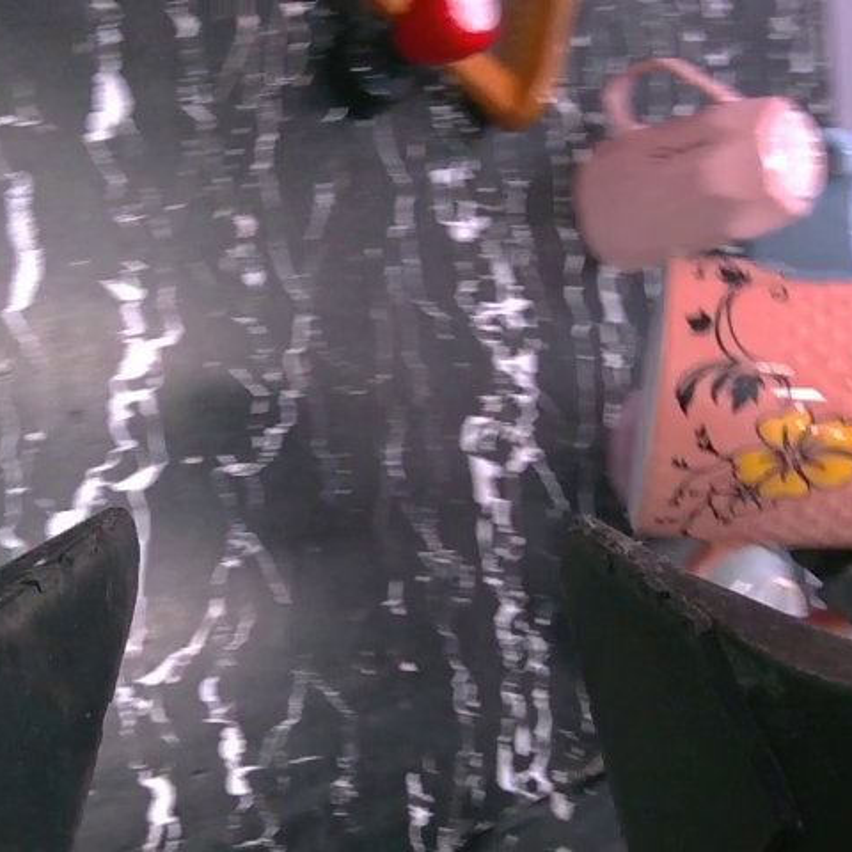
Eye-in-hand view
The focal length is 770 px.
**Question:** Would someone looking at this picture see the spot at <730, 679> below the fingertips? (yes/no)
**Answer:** Yes

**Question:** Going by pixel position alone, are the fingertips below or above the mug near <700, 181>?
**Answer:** Below

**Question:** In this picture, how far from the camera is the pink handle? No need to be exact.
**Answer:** 466 millimeters

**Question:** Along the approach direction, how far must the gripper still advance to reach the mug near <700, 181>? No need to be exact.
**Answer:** 284 millimeters

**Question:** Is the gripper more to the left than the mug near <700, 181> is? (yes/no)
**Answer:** Yes

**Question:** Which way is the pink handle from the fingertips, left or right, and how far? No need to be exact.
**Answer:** 162 millimeters right

